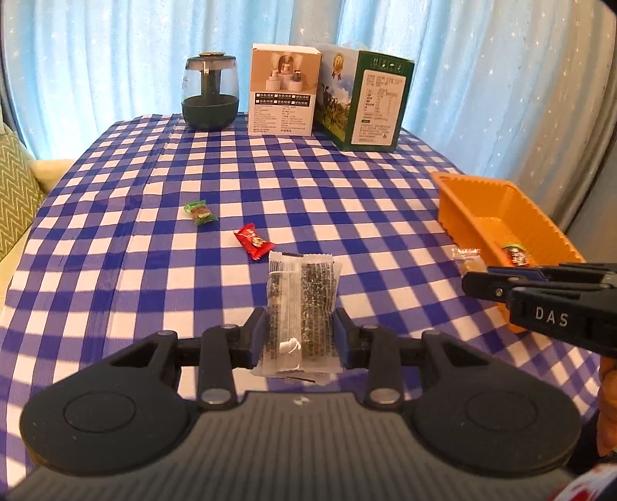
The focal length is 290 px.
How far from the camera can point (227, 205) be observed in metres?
0.369

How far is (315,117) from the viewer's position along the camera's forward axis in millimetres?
640

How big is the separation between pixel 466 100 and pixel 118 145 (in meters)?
0.999

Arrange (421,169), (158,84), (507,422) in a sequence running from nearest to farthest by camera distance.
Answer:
(507,422), (421,169), (158,84)

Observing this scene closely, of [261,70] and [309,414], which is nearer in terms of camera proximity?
[309,414]

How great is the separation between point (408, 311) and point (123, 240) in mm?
332

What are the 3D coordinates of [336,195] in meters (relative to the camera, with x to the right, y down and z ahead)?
(0.052, -0.069, 0.415)

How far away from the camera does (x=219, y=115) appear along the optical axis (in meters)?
0.544

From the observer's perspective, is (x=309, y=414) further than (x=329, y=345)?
No

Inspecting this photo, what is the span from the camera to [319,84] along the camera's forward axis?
0.583 meters

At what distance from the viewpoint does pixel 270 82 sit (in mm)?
496

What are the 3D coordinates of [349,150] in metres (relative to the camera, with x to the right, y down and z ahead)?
(0.097, -0.184, 0.543)

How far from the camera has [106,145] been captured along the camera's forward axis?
0.485 meters

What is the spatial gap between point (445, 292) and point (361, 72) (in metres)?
0.391

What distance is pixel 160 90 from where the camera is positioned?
2.527 ft

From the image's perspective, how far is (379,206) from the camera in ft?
1.356

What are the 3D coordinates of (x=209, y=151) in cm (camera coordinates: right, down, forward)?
(-16.5, -16.6, 48.5)

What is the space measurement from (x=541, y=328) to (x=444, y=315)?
0.185 meters

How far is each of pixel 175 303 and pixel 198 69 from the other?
0.485 m

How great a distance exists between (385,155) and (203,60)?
1.397 ft

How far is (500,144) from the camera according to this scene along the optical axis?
2.747 feet

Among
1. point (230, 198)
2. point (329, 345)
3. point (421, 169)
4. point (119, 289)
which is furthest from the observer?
point (421, 169)

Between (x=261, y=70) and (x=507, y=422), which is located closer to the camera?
(x=507, y=422)
